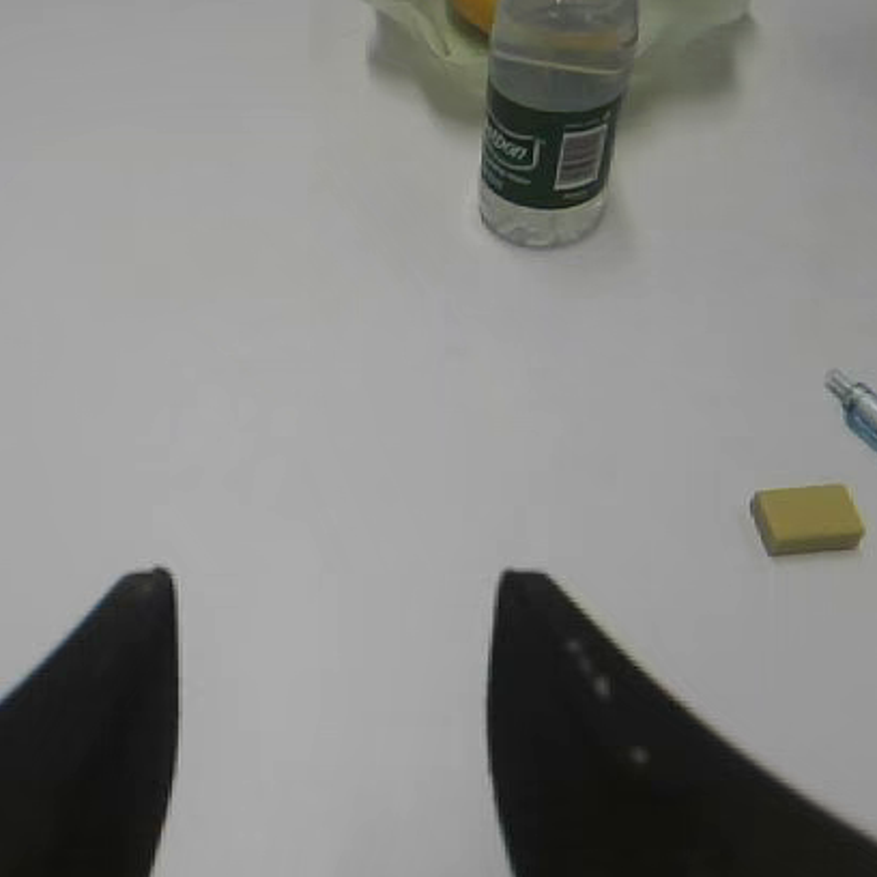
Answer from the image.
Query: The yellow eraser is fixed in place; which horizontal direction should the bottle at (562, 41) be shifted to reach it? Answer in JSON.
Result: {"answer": "right"}
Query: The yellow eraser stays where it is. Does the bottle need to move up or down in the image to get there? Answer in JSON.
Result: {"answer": "down"}
